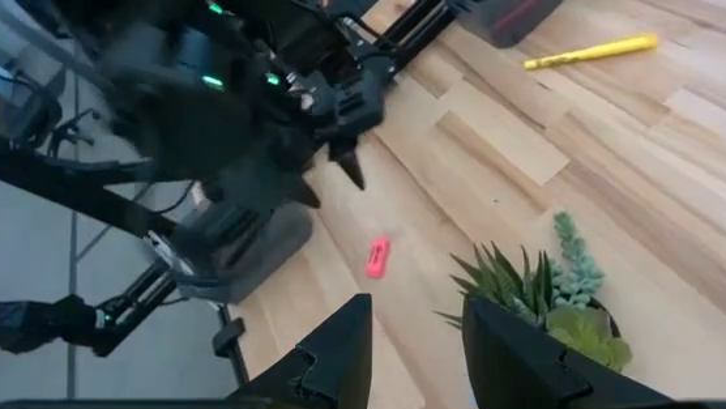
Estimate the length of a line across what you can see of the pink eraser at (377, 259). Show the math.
True span ~ 5.1 cm
Edges: (373, 278), (382, 238)
Apparent span = sqrt((382 - 373)**2 + (278 - 238)**2) = 41 px
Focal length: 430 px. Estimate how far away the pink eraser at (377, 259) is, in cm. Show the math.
Distance = focal length * true span / apparent span = 430 * 5.1 / 41 = 53.5 cm
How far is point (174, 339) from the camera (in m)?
1.98
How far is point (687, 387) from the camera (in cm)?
32.4
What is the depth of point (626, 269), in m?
0.38
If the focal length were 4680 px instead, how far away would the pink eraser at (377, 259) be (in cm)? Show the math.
Distance = focal length * true span / apparent span = 4680 * 5.1 / 41 = 582.1 cm
